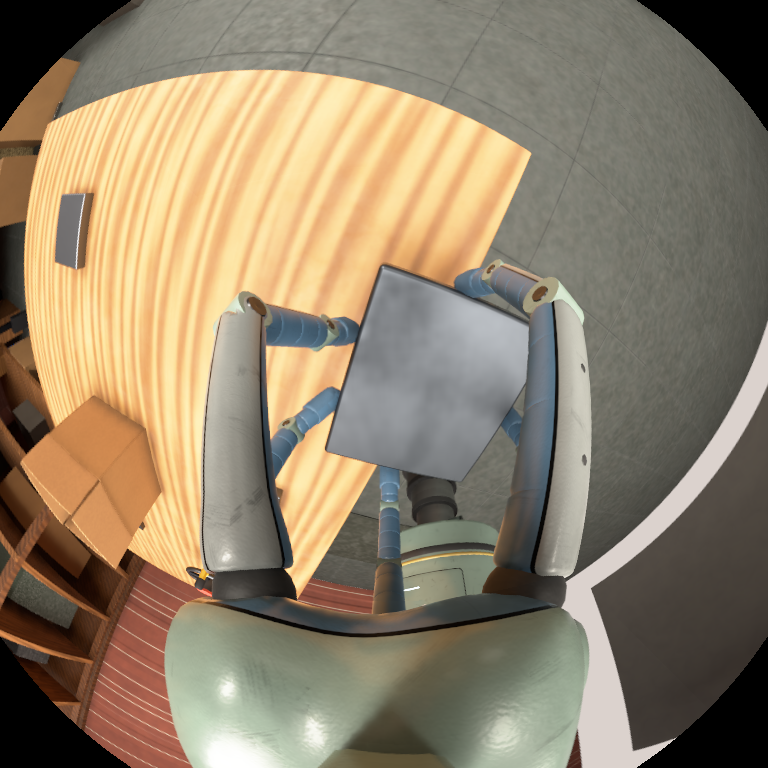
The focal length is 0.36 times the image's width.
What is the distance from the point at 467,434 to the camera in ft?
0.585

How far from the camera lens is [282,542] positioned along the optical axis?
0.126ft

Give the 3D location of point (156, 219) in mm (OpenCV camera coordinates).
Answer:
(-295, -213, 227)

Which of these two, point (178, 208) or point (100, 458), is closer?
point (178, 208)

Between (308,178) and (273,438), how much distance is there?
0.255 meters

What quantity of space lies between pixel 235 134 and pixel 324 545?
28.28 inches

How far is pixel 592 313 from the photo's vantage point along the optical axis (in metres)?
1.038

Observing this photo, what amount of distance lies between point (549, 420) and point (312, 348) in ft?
0.325

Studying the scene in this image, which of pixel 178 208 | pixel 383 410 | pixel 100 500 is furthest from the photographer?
pixel 100 500

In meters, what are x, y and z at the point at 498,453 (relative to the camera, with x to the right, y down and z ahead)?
(0.645, 0.391, 1.435)

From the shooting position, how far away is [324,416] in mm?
167

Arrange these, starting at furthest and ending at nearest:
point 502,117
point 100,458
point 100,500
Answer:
point 502,117 > point 100,458 > point 100,500

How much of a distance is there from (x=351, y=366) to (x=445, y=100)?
122.3 cm

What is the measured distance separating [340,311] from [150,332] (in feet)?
0.973

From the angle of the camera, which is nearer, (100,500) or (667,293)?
(100,500)

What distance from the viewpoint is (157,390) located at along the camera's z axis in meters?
0.348

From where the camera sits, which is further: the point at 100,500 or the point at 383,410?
the point at 100,500

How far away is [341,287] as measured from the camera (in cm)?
28.0

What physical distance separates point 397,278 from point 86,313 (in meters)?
0.568

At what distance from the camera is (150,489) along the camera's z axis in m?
0.431

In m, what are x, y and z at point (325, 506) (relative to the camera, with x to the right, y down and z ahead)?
(-0.104, 0.218, 0.452)

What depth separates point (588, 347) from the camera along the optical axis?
112.0 centimetres

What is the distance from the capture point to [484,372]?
15.6 centimetres
